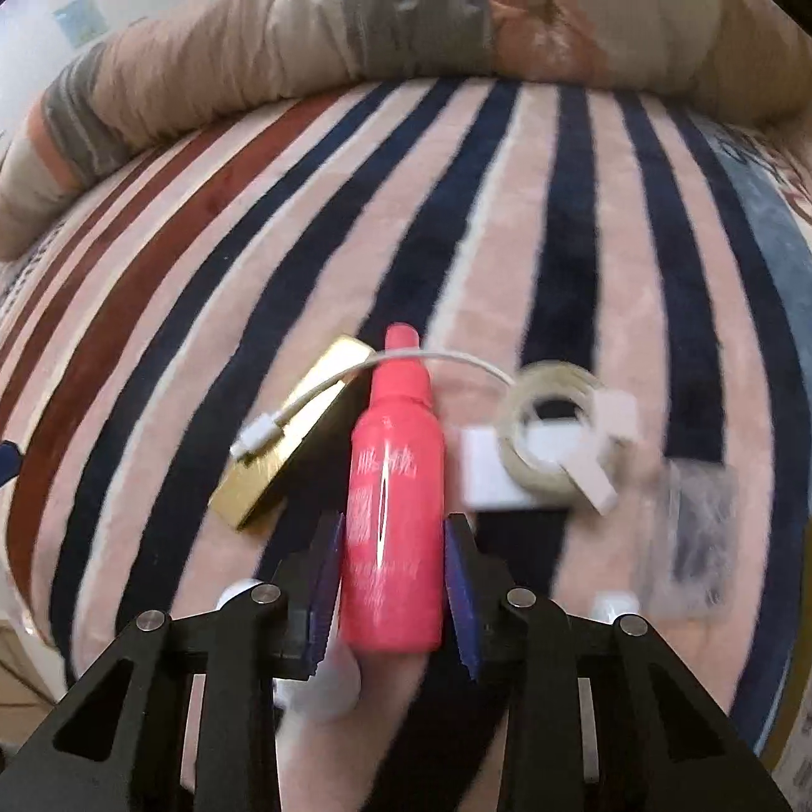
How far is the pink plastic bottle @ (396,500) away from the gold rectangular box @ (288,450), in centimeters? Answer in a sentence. The estimated distance from the gold rectangular box @ (288,450) to the pink plastic bottle @ (396,500) is 4.9 cm.
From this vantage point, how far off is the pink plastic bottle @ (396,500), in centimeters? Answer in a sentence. Measured from the camera, the pink plastic bottle @ (396,500) is 11.1 cm away.
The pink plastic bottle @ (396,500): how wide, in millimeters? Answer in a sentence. Edge to edge, the pink plastic bottle @ (396,500) spans 30 mm.
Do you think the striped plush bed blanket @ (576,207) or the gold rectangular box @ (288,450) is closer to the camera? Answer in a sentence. Comparing the striped plush bed blanket @ (576,207) with the gold rectangular box @ (288,450), the nearer to the camera is the gold rectangular box.
